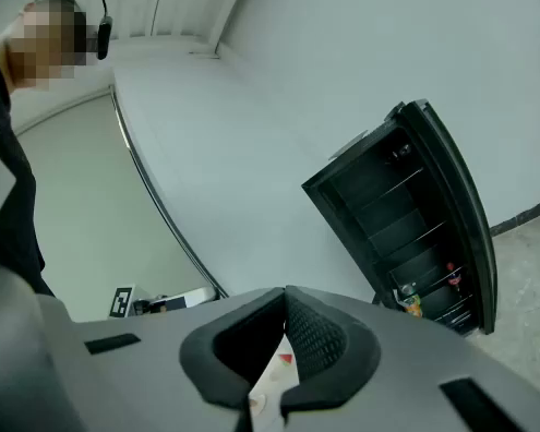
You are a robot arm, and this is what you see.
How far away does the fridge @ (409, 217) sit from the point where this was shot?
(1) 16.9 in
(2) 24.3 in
2
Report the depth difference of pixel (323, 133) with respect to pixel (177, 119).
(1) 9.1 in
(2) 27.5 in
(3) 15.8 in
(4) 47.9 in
1
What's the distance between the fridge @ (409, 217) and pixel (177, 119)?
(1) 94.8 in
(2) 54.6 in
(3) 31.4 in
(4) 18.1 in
2
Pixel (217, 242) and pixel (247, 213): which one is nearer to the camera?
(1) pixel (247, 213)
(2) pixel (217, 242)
2
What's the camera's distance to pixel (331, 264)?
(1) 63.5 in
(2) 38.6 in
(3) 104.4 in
2
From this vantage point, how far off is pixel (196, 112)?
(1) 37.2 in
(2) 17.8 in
1
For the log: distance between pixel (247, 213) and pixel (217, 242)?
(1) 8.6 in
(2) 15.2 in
1
